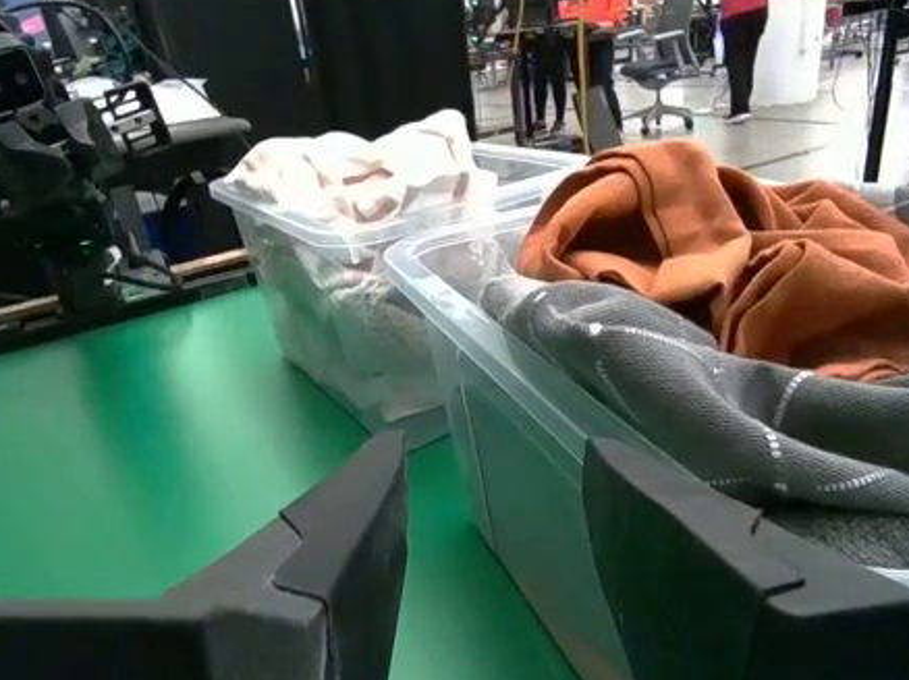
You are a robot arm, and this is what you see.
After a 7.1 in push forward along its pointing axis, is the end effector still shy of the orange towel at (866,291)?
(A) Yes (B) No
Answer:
B
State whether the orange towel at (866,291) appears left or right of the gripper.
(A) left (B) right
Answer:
B
